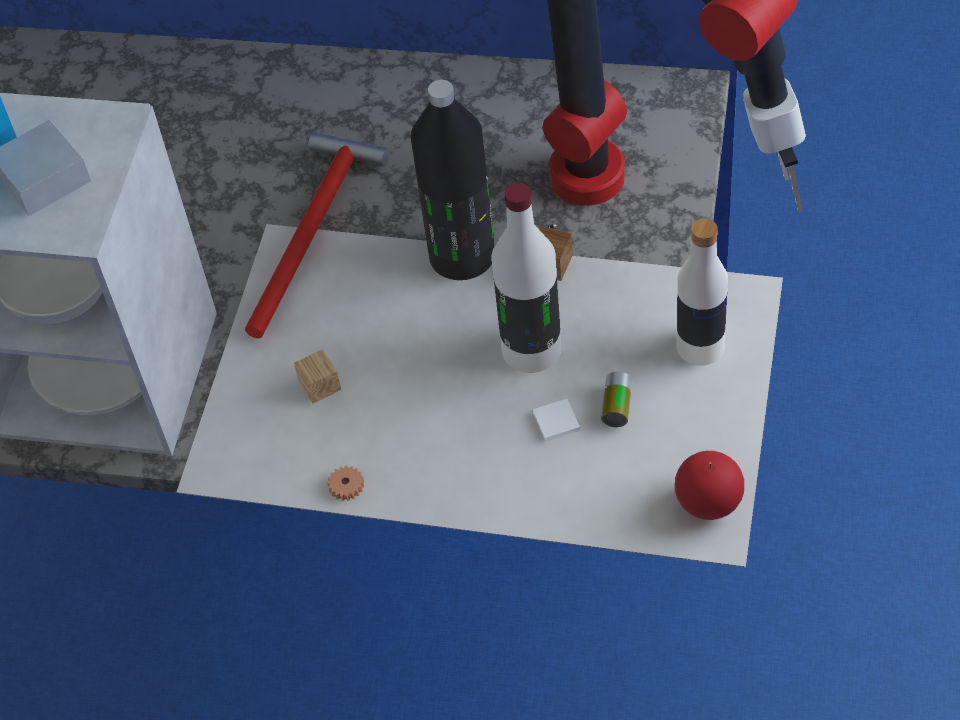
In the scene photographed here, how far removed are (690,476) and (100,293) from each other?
717 millimetres

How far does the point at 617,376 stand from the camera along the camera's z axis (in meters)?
2.298

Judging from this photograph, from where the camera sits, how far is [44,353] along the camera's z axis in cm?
217.9

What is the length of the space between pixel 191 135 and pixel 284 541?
883 mm

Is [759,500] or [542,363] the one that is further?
[759,500]

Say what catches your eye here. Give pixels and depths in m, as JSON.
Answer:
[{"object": "bottle", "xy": [453, 186], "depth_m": 2.297}, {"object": "gear", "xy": [342, 478], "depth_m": 2.267}]

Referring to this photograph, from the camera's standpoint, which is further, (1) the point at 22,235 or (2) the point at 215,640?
(2) the point at 215,640

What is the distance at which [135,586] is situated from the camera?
322.1 centimetres

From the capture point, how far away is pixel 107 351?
7.127ft

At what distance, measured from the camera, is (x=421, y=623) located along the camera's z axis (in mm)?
3137

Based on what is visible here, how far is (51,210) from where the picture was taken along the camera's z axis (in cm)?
205.2

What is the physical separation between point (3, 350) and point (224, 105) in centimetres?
62.5

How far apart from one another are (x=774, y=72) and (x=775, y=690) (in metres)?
1.246

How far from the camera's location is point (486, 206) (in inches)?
93.23

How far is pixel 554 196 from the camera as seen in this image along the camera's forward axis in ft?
8.274

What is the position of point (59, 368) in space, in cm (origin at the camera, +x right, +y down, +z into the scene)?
(-53.7, 1.1, 239.0)

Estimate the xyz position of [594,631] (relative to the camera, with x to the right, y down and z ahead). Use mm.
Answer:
(190, 450, 3104)

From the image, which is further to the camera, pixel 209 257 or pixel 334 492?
pixel 209 257
